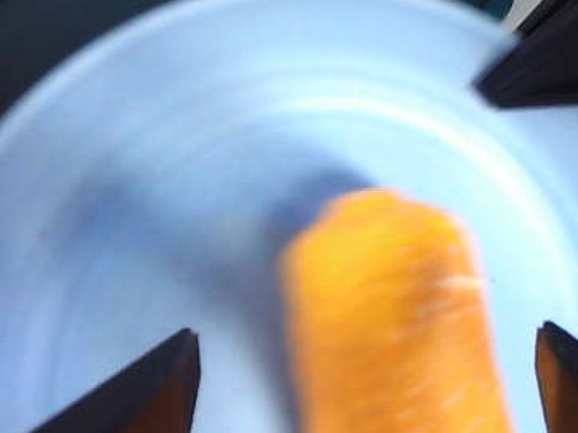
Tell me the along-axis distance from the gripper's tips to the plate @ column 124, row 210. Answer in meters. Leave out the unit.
0.091
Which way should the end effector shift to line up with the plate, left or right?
left
